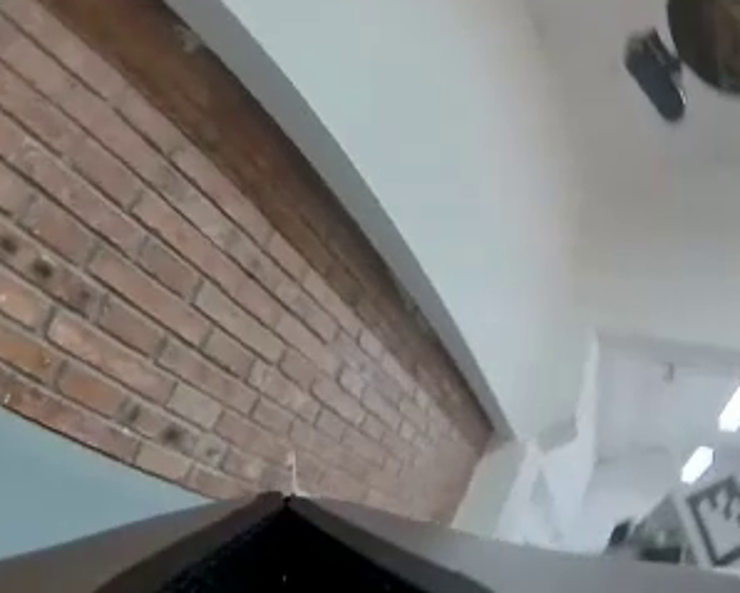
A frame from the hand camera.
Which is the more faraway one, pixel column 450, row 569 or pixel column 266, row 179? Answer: pixel column 266, row 179
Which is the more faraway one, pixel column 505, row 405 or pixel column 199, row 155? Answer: pixel column 505, row 405
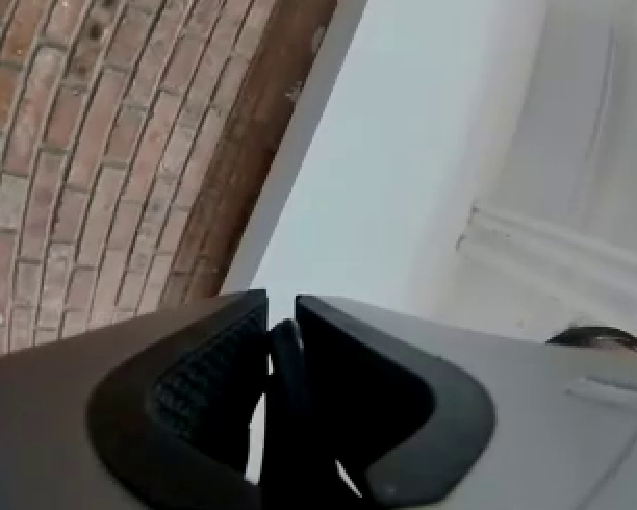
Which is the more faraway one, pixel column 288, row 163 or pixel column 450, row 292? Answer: pixel column 450, row 292
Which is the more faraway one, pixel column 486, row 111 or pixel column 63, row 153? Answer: pixel column 486, row 111
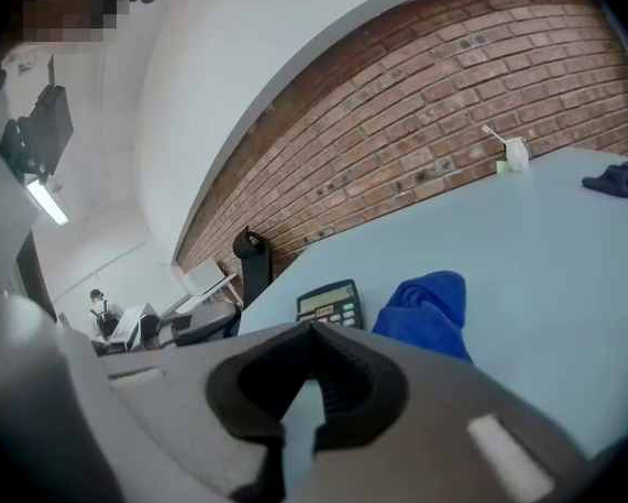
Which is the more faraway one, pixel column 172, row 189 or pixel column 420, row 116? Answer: pixel column 172, row 189
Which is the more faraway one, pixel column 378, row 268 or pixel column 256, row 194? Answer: pixel column 256, row 194
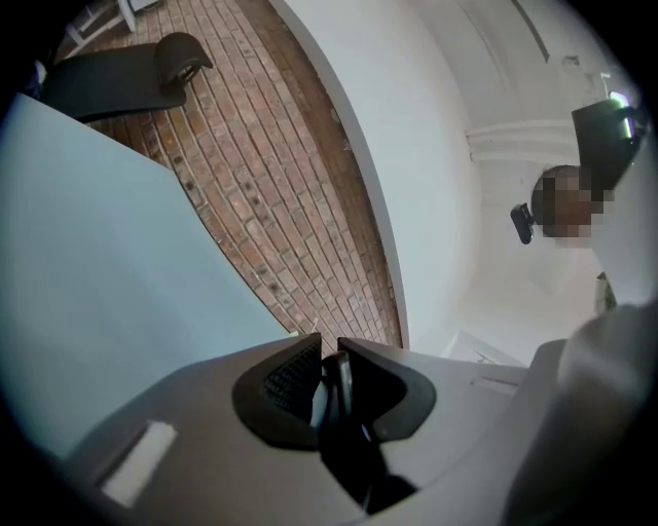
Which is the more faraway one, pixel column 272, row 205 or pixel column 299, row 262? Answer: pixel column 299, row 262
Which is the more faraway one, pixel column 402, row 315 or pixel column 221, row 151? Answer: pixel column 402, row 315
